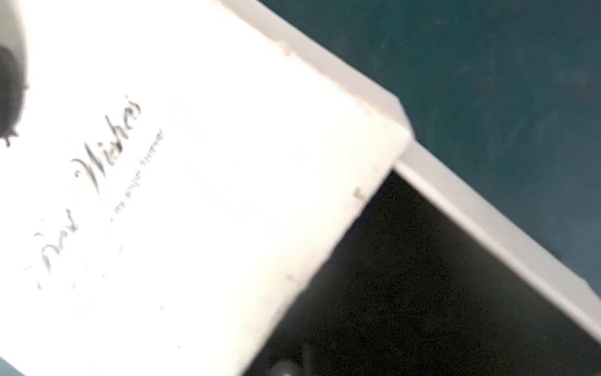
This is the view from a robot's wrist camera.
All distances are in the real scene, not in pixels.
Straight-line distance, the spot at <24, 349> to the spot at <135, 181>: 1.6 inches.
The photo places the spot at <24, 349> at a depth of 3.4 inches.
Looking at the spot at <135, 181> and the spot at <453, 78>, the one further back is the spot at <453, 78>.
In the real scene, the spot at <45, 43> and the spot at <293, 181> are separated by 1.9 inches, point to point.
From the viewpoint of this photo, the spot at <293, 181> is 2.9 inches away.
